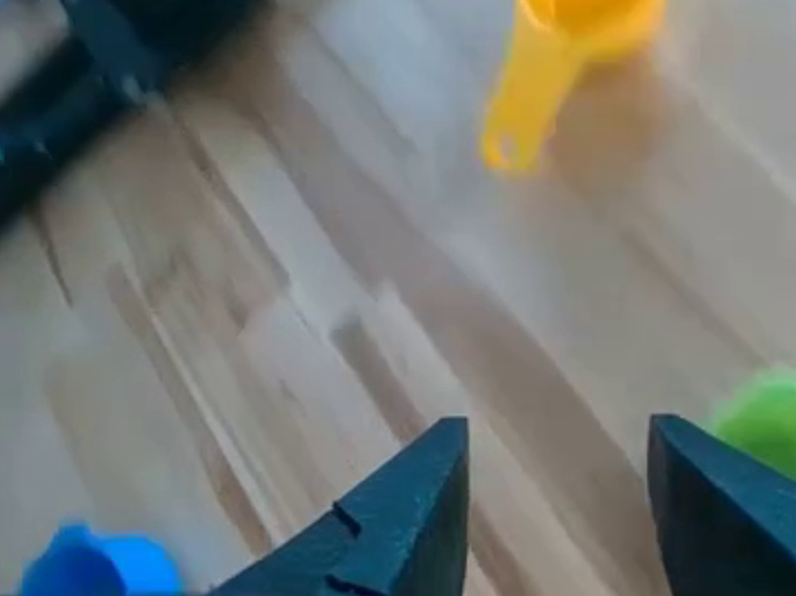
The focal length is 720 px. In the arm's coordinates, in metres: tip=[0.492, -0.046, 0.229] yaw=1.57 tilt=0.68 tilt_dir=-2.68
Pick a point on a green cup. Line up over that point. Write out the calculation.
Green cup: at (779, 423)
Spot straight below the gripper: (702, 479)
Gap right in the image ~ 0.033 m
Gap up in the image ~ 0.022 m
Image right, in the arm's axes = (cos(yaw), sin(yaw)) = (cos(1.57), sin(1.57)) = (0.001, 1.000)
Image up, in the arm's axes = (-sin(yaw), cos(yaw)) = (-1.000, 0.001)
Move = gap right * image right + gap up * image up = 0.033 * (0.001, 1.000) + 0.022 * (-1.000, 0.001) = (-0.022, 0.033) m
Goal = tip + move = (0.492, -0.046) + (-0.022, 0.033) = (0.470, -0.013) m
Length of the move = sqrt((-0.022)**2 + 0.033**2) = 0.040 m
Already lined up (within 0.02 m)? 0.040 >= 0.02, so no
